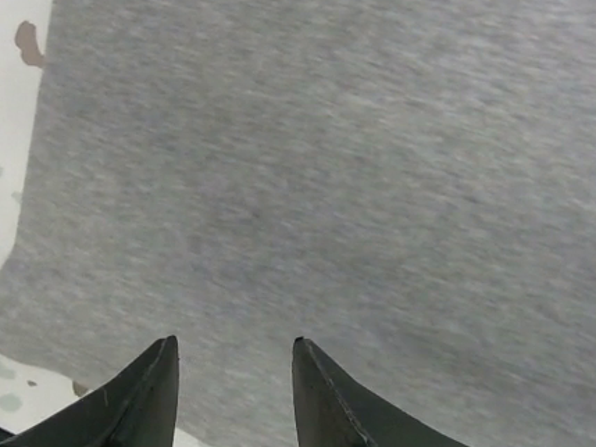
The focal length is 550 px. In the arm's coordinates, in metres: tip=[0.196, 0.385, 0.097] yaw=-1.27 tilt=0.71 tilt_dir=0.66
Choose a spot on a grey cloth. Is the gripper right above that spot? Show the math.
Grey cloth: at (392, 154)
Spot straight below the gripper: (292, 289)
Gap right in the picture ~ 0.037 m
Gap up in the picture ~ 0.055 m
Picture right, in the arm's axes = (cos(yaw), sin(yaw)) = (cos(-1.27), sin(-1.27)) = (0.296, -0.955)
Picture up, in the arm's axes = (-sin(yaw), cos(yaw)) = (0.955, 0.296)
Move = gap right * picture right + gap up * picture up = 0.037 * (0.296, -0.955) + 0.055 * (0.955, 0.296) = (0.063, -0.019) m
New position = tip + move = (0.196, 0.385) + (0.063, -0.019) = (0.259, 0.366) m
Length of the move = sqrt(0.063**2 + (-0.019)**2) = 0.066 m
Lined up (within 0.02 m)? 0.066 >= 0.02, so no
